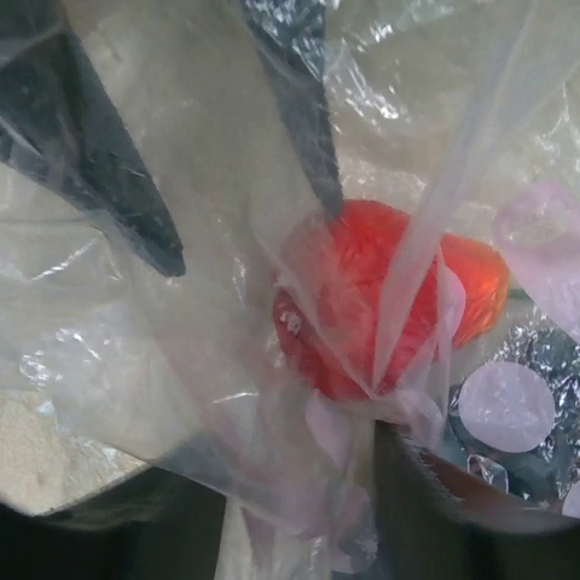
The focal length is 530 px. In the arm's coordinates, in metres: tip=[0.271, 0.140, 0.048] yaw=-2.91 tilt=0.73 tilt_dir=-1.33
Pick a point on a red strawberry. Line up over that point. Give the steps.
Red strawberry: at (352, 302)
Going straight down, the gripper lands at: (303, 409)
Gap right in the image ≈ 0.014 m
Gap up in the image ≈ 0.034 m
Image right, in the arm's axes = (cos(yaw), sin(yaw)) = (cos(-2.91), sin(-2.91)) = (-0.973, -0.230)
Image up, in the arm's axes = (-sin(yaw), cos(yaw)) = (0.230, -0.973)
Move = gap right × image right + gap up × image up = 0.014 × (-0.973, -0.230) + 0.034 × (0.230, -0.973) = (-0.006, -0.036) m
Goal = tip + move = (0.271, 0.140) + (-0.006, -0.036) = (0.265, 0.104) m
Length of the move = √((-0.006)² + (-0.036)²) = 0.036 m
Lined up to begin with (within 0.02 m)? 0.036 ≥ 0.02, so no
